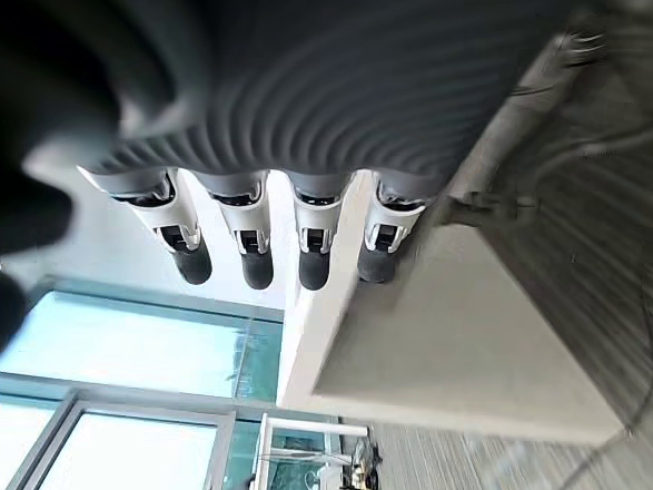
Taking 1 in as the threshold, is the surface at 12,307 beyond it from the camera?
yes
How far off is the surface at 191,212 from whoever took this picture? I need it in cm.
13.1 cm
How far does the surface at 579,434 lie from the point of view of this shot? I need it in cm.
54.4 cm
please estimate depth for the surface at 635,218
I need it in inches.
25.6 in
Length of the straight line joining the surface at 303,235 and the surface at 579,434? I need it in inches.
25.0 in
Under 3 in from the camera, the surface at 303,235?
no
